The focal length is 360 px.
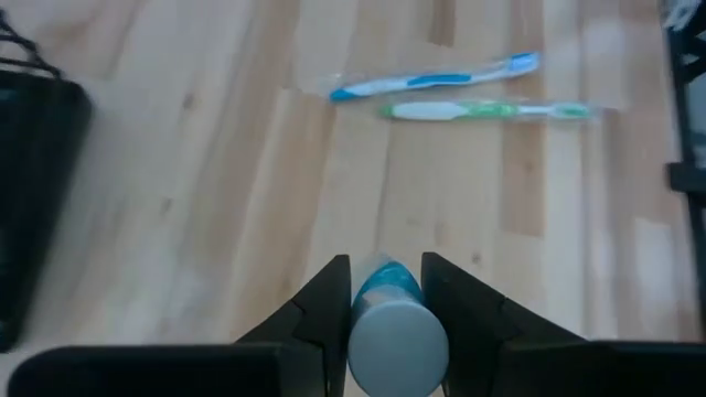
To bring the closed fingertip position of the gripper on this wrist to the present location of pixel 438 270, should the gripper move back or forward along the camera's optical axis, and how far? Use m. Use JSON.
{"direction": "back", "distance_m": 0.017}

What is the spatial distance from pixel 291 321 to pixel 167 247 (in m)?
0.188

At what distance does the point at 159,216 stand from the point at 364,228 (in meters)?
0.133

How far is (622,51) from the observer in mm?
350

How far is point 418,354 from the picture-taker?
3.02 inches

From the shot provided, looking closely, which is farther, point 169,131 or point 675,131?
point 675,131

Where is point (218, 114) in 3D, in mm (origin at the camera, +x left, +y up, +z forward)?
(96, 62, 250)

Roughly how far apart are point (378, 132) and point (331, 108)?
0.131 feet

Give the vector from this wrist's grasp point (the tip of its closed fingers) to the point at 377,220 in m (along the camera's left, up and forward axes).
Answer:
(-0.006, 0.006, 0.143)

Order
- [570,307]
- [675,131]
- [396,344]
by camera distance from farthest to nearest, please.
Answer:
[675,131]
[570,307]
[396,344]

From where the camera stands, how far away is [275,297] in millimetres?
226

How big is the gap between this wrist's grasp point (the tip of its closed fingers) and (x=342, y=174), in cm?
15.3

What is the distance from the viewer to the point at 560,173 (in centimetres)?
29.6

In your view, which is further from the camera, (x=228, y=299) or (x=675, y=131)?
(x=675, y=131)

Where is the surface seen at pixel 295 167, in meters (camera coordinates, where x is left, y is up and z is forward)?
(0.042, 0.024, 0.251)

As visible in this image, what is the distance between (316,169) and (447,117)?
0.114 meters

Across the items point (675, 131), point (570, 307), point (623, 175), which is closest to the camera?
point (570, 307)

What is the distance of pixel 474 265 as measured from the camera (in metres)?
0.259

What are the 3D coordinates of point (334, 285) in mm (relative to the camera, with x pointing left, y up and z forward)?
(5, -19, 82)

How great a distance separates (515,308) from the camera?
0.071 m

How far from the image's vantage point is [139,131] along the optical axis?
0.236 meters

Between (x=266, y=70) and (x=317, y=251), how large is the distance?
0.463ft

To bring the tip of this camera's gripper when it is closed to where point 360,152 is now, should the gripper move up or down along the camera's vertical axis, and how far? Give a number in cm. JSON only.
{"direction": "up", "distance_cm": 5.5}

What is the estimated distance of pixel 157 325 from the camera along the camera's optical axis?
208 millimetres

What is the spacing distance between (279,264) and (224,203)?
5.4cm

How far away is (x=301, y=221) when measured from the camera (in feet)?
0.795

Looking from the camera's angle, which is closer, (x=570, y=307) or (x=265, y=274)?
(x=265, y=274)
